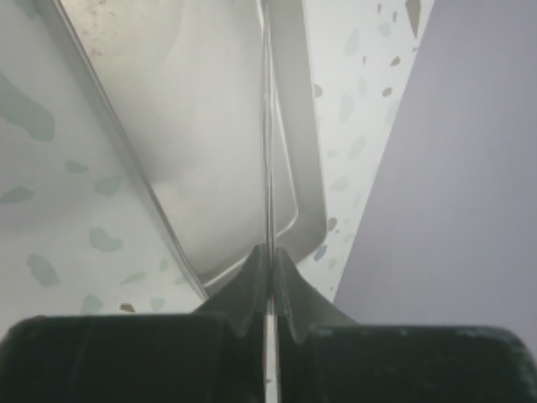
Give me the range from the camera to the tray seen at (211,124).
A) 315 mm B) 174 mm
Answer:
B)
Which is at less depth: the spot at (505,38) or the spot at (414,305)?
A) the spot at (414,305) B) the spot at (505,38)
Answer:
B)
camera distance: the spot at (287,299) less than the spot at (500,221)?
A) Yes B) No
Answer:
A)
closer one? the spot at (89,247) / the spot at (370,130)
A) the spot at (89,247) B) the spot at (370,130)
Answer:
A)
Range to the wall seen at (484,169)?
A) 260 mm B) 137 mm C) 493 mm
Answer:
A)
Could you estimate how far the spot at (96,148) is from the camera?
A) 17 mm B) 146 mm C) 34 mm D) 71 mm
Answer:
B)
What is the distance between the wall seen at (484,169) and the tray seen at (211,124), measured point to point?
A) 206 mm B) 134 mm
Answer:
A)
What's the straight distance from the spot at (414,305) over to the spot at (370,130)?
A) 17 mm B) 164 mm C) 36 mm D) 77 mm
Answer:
B)
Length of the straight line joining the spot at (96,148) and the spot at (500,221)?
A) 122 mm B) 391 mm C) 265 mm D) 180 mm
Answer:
C)
